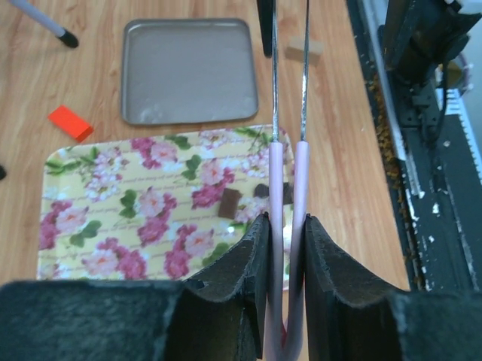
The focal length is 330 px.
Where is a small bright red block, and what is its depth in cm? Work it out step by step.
Pixel: (70, 122)
Edge pixels: (54, 111), (87, 135)
Apparent size = √((87 − 54)² + (135 − 111)²) = 41 px
True size ≈ 5.3 cm
Depth = focal length × true size ÷ apparent size = 330 × 5.3 ÷ 41 = 42.7 cm
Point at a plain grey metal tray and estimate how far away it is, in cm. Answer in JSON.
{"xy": [189, 71], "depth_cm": 47.1}
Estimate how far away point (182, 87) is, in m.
0.459
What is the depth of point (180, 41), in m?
0.489
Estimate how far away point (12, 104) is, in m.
0.419
